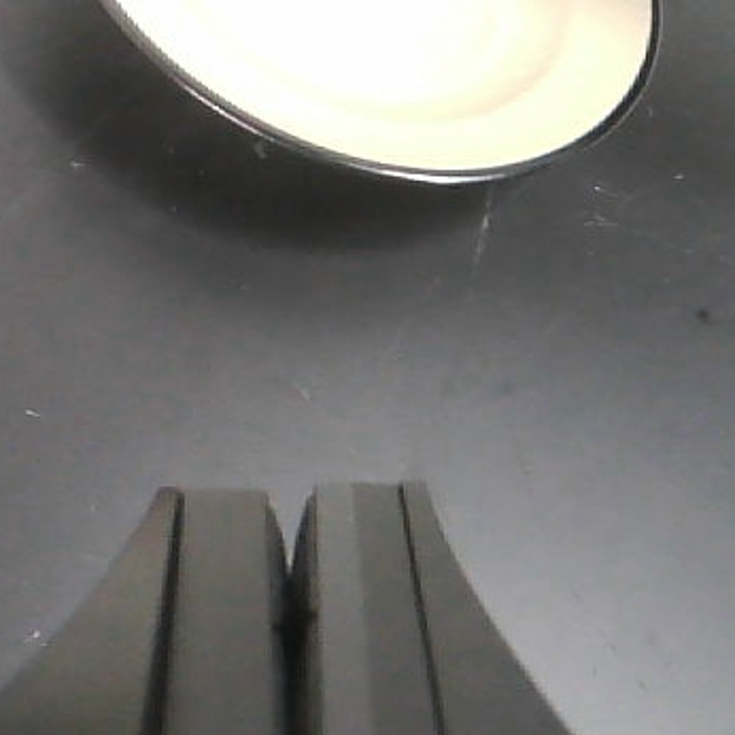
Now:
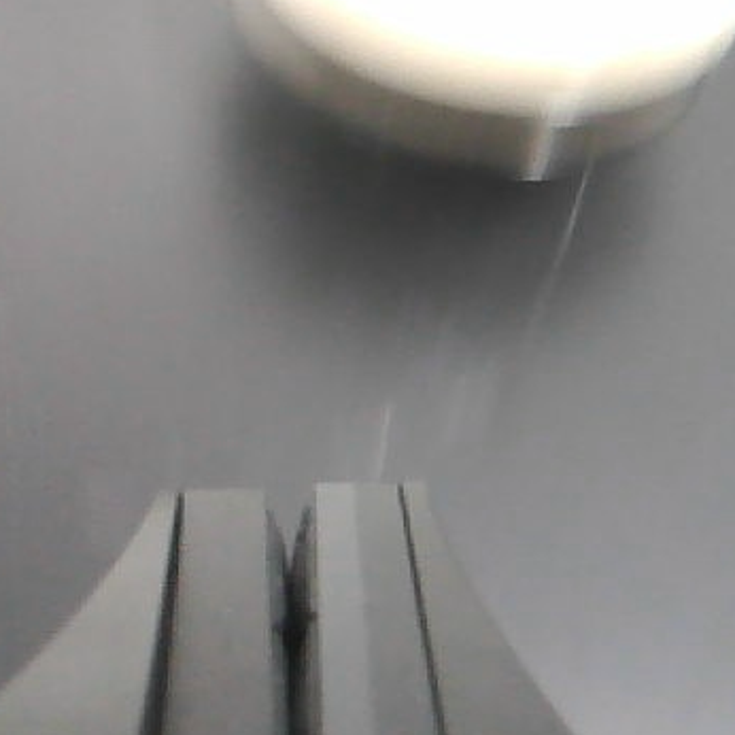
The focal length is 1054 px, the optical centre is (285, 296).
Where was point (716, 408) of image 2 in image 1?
[626, 467]
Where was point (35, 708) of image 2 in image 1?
on the gripper
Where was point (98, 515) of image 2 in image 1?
out of view
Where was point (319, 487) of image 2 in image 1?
moved
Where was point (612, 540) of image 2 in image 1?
[528, 656]
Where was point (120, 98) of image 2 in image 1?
out of view
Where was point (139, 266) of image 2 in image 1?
out of view
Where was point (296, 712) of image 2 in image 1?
on the gripper
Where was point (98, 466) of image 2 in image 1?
out of view
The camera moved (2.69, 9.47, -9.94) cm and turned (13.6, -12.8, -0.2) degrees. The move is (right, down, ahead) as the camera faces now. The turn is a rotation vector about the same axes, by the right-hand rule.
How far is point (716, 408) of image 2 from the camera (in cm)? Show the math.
In image 1: (626, 467)
Lens distortion: small
Without the rotation = (626, 467) rotated by (-13.6, 12.8, 0.2) degrees = (951, 779)
Shift in y = 779 - 408 = 371 px
Pixels from centre = 779 - 296 = 483 px
Depth = (focal length × move down - pixels from centre × move ahead) / shift = (1054 × 9.47 - 483 × (-9.94)) / 371 = (9981.38 - (-4801.02)) / 371 = 14782.4 / 371 = 39.8 cm
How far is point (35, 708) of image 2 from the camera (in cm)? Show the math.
In image 1: it moves with the camera, so can't triangulate
Depth by eye ≈ 7.8 cm
